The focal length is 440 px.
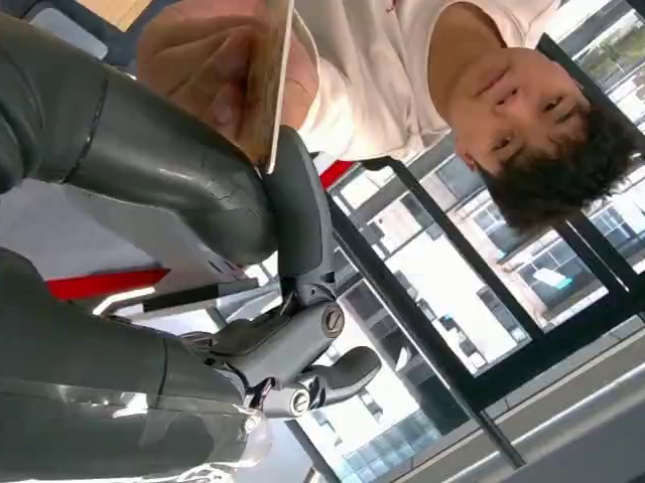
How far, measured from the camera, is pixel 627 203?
2949 millimetres

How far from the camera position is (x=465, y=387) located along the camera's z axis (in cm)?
325.6

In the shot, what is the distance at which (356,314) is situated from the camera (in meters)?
3.609

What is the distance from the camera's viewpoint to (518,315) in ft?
10.449

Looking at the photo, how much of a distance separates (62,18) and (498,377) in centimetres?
325.3

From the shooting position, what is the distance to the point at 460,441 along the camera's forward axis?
11.188ft

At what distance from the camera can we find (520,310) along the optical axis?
3180 mm

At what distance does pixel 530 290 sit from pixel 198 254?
2.714 meters

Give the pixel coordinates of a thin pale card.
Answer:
[279,81]

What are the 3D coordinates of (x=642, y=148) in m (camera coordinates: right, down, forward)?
(2.069, -0.605, 2.898)

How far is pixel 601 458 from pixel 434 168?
212.4cm

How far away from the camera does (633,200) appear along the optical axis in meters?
2.938

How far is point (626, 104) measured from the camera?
2960 mm

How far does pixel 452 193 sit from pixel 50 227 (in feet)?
8.632

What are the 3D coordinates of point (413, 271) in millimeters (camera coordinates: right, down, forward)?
(704, 232, 3430)
